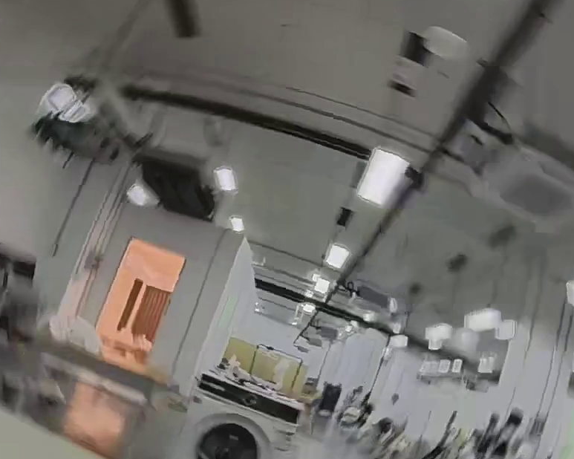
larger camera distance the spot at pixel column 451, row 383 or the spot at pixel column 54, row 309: spot at pixel column 451, row 383
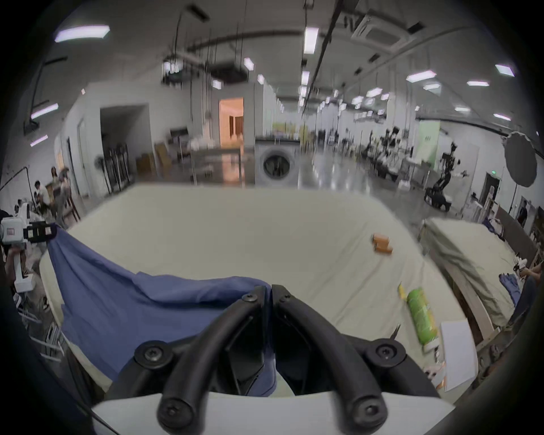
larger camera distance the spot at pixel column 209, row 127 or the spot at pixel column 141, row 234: spot at pixel column 209, row 127
